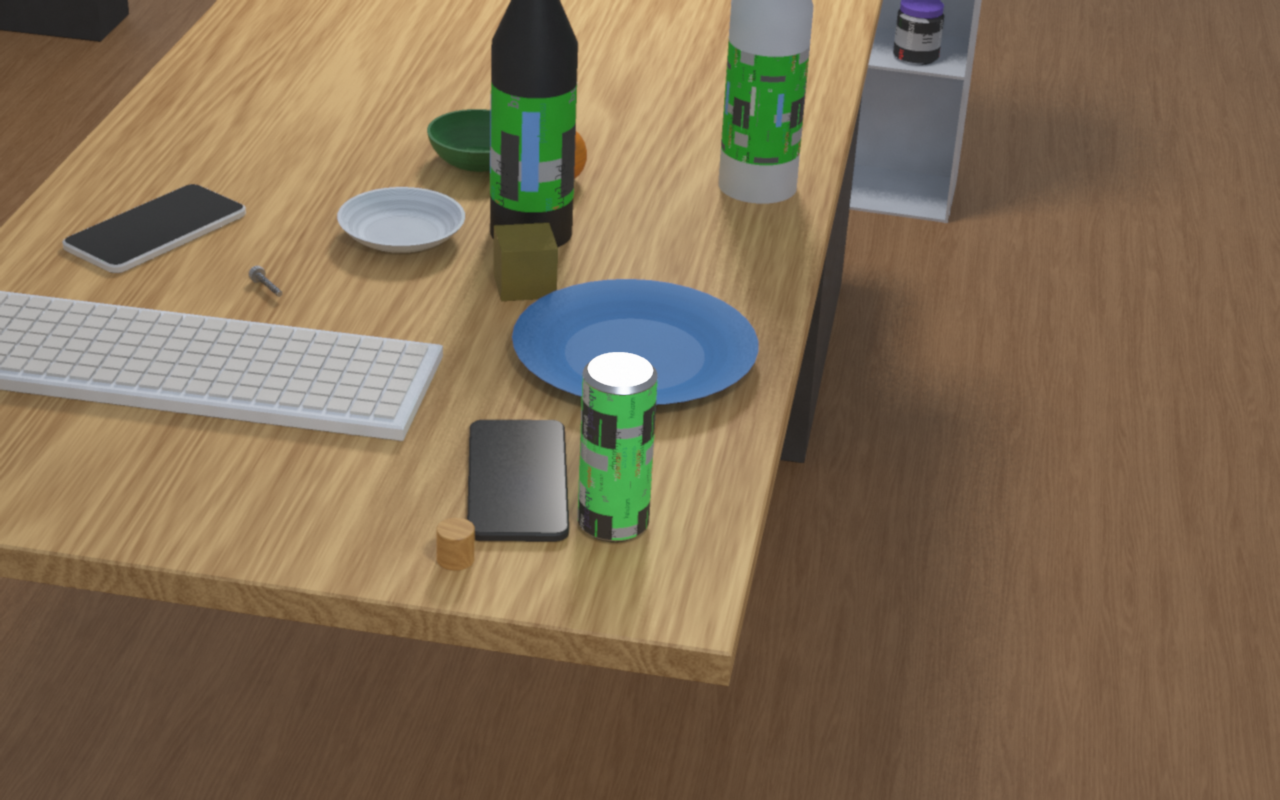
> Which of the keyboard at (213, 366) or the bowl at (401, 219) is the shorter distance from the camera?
the keyboard
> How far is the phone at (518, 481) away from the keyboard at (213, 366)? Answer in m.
approx. 0.28 m
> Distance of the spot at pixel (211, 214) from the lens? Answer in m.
approx. 1.93 m
